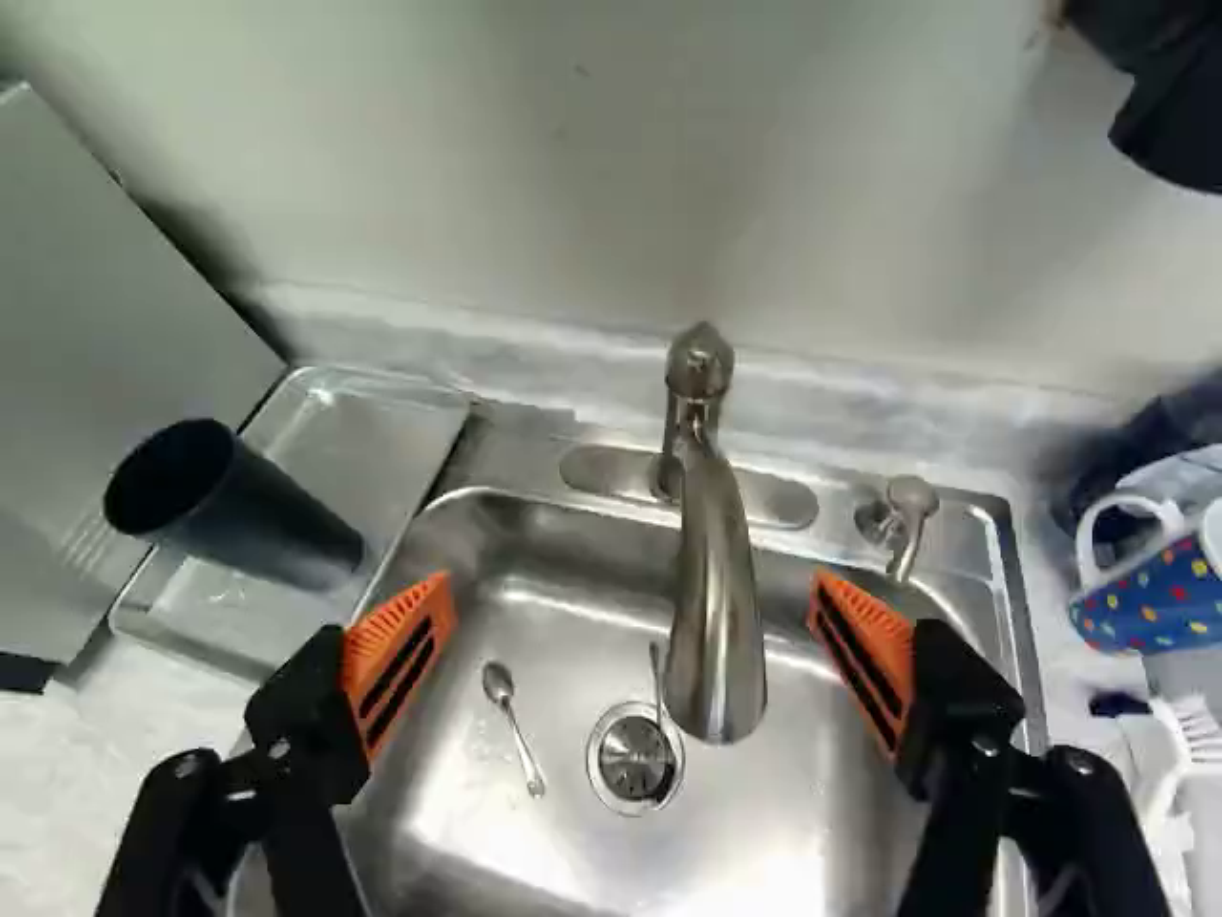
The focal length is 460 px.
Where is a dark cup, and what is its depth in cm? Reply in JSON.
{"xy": [233, 505], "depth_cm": 30.4}
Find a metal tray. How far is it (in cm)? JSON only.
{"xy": [363, 411], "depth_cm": 54.0}
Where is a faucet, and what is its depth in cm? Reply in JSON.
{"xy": [713, 593], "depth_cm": 21.6}
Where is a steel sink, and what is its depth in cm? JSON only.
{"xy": [516, 631], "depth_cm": 60.4}
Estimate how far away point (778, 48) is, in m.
0.25
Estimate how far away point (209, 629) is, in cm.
41.5
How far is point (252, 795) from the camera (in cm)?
9.8
